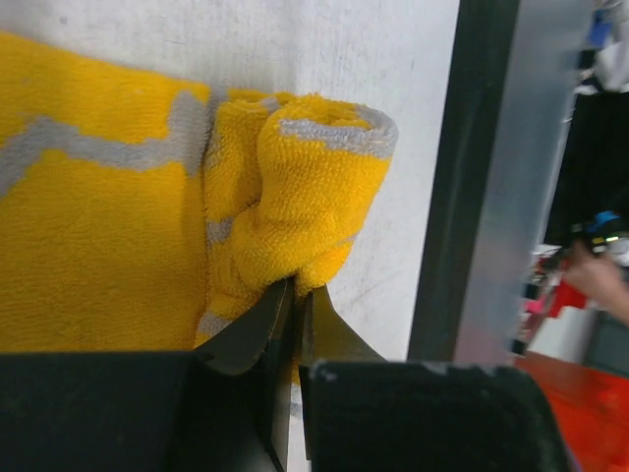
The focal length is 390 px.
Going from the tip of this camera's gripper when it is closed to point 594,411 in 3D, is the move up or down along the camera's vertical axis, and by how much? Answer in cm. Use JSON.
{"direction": "down", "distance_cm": 41.5}

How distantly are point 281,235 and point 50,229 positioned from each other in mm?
63

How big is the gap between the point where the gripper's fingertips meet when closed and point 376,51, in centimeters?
13.4

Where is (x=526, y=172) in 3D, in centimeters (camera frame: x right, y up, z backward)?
(29.6, 9.4, -53.1)

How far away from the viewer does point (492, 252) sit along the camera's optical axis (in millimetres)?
485

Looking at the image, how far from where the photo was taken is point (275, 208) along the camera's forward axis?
117mm

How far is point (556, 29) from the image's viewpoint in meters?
0.482

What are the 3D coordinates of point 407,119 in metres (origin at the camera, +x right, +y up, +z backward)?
(0.060, 0.076, -0.243)

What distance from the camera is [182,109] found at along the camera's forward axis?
0.123 meters

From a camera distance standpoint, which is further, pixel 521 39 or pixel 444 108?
pixel 521 39

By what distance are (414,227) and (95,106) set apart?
23.0cm

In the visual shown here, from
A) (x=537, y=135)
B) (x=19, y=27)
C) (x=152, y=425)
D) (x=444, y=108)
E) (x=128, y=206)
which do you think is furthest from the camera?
(x=537, y=135)

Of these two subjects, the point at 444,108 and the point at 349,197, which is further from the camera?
the point at 444,108

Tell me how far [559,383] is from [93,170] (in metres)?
1.281

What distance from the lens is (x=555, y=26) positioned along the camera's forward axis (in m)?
0.475

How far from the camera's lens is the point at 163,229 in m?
0.127

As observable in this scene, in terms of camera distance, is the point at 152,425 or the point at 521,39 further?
the point at 521,39

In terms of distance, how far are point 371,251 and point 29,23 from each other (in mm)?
196

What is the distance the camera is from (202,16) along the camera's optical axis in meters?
0.126

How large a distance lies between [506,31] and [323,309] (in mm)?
357

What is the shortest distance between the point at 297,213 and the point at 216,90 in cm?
5.7

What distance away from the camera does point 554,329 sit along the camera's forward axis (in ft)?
6.534

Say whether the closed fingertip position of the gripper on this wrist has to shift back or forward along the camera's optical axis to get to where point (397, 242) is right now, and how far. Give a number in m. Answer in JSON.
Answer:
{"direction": "forward", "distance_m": 0.123}

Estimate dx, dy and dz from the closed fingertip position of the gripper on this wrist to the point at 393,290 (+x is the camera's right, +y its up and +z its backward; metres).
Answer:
(0.065, -0.020, -0.135)

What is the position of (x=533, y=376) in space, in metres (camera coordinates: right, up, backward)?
(0.630, -0.387, -1.092)

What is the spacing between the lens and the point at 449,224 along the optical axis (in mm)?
344

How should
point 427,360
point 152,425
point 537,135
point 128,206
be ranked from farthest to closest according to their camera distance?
1. point 537,135
2. point 427,360
3. point 128,206
4. point 152,425
